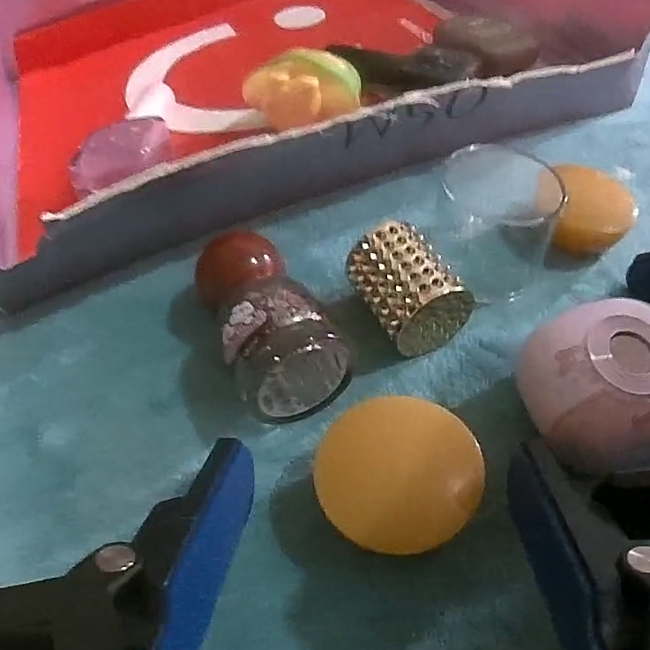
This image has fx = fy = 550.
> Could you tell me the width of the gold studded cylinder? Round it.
My estimate is 2 centimetres.
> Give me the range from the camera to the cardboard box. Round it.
It's roughly 25 centimetres from the lens.
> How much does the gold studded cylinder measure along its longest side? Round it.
It's 4 centimetres long.
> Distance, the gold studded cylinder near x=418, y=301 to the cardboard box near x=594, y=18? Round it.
That's roughly 22 centimetres.
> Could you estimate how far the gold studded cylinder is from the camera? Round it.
I'd say 14 centimetres.
